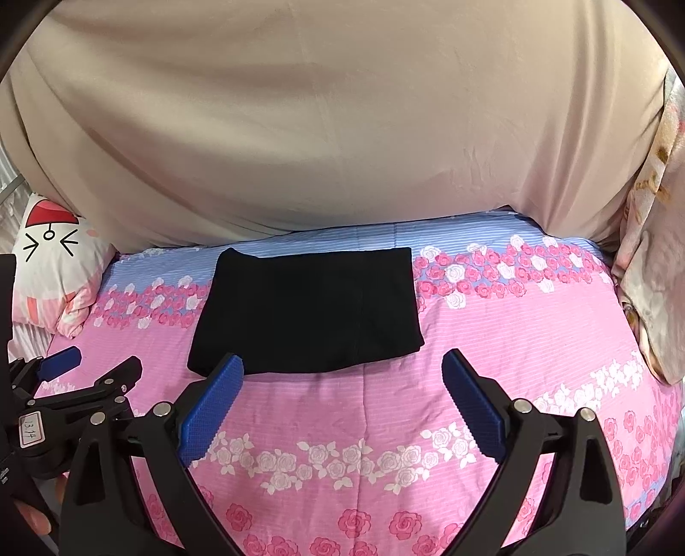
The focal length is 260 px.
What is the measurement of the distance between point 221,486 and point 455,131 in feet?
1.76

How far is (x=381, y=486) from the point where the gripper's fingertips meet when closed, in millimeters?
206

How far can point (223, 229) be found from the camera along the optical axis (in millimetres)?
483

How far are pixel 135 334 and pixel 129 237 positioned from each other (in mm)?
270

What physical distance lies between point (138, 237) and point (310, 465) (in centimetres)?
61.3

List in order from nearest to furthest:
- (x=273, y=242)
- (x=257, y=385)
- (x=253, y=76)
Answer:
1. (x=253, y=76)
2. (x=257, y=385)
3. (x=273, y=242)

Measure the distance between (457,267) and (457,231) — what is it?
9.1 cm

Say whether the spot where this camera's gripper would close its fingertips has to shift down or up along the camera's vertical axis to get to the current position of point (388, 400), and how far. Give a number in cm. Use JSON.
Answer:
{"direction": "down", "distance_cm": 11.0}

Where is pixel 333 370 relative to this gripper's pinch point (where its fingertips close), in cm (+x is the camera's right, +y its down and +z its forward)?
(-1.4, 7.9, 18.7)

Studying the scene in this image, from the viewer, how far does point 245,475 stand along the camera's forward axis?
225 millimetres

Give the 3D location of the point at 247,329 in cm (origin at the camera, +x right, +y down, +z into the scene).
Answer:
(-14.5, 7.7, 36.9)

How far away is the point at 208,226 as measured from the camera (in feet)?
1.55

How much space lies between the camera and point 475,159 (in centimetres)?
32.0

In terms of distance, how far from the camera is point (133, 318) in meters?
0.41

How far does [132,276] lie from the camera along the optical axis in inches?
20.03

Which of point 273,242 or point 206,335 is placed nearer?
point 206,335

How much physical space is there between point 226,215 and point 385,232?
300mm

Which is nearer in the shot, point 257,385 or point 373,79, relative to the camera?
point 373,79

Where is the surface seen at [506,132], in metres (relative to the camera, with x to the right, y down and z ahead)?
(0.228, -0.206, 0.271)

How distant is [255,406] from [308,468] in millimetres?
106

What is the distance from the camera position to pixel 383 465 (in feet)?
0.75

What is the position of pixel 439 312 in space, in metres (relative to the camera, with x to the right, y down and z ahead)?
(0.138, 0.049, 0.360)

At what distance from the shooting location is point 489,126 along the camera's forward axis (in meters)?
0.27

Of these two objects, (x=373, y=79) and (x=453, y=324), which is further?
(x=453, y=324)

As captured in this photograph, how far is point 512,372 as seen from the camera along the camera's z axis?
28.5 cm

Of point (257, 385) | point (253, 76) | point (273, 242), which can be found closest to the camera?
point (253, 76)

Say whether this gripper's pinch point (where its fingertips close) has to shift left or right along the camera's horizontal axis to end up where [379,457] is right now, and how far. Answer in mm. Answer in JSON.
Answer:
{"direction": "right", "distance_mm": 38}
